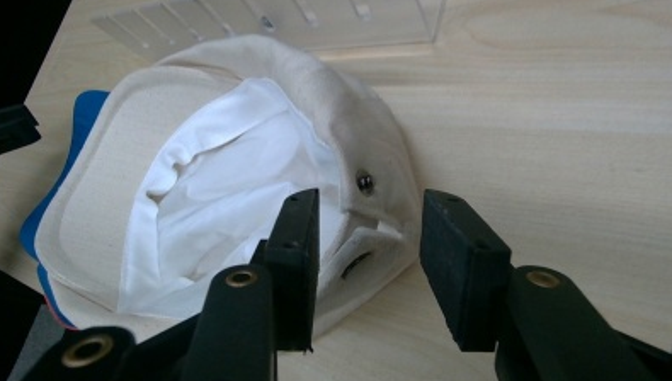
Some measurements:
Question: Tell me: the surface at (x=215, y=176) or the small metal eyelet at pixel (x=364, y=181), which is nearer the camera?
(A) the surface at (x=215, y=176)
(B) the small metal eyelet at pixel (x=364, y=181)
Answer: (B) the small metal eyelet at pixel (x=364, y=181)

Question: how far is it the surface at (x=215, y=176) to the small metal eyelet at pixel (x=364, y=181)
(A) 26.5 cm
(B) 11.4 cm
(C) 17.4 cm
(D) 7.5 cm
Answer: (C) 17.4 cm

Question: Please report the distance between the lens and the surface at (x=669, y=164).
(A) 8.8 cm
(B) 28.0 cm
(C) 15.7 cm
Answer: (C) 15.7 cm

Question: Looking at this photo, what's the depth of the surface at (x=62, y=50)?
(A) 212.5 cm
(B) 50.5 cm
(C) 435.6 cm
(D) 103.6 cm
Answer: (B) 50.5 cm

Question: Compared with the surface at (x=162, y=264), is the surface at (x=528, y=85) farther from the camera?
(A) Yes
(B) No
Answer: (B) No

Question: Which has the larger depth value, the surface at (x=618, y=162) or the surface at (x=349, y=145)?
(A) the surface at (x=349, y=145)
(B) the surface at (x=618, y=162)
Answer: (B) the surface at (x=618, y=162)

Question: I'd like to know the distance between the surface at (x=349, y=145) and the surface at (x=618, y=162).
(A) 13.5 cm
(B) 22.3 cm
Answer: (A) 13.5 cm

